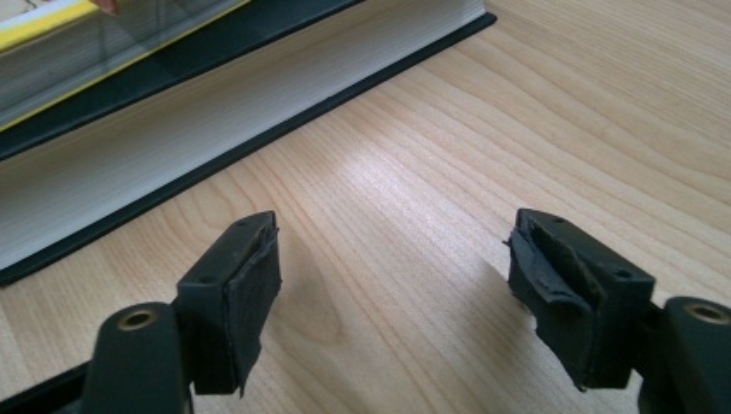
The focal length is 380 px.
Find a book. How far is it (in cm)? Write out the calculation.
Pixel: (85, 178)
Opposite edges: (187, 36), (248, 152)
Span in pixels = √((248 - 187)² + (152 - 36)²) = 131 px
True span ≈ 4.0 cm
Depth = focal length × true span / span in pixels = 380 × 4.0 / 131 = 11.6 cm
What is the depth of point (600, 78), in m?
0.15
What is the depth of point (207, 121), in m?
0.12
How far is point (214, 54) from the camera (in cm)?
10.4
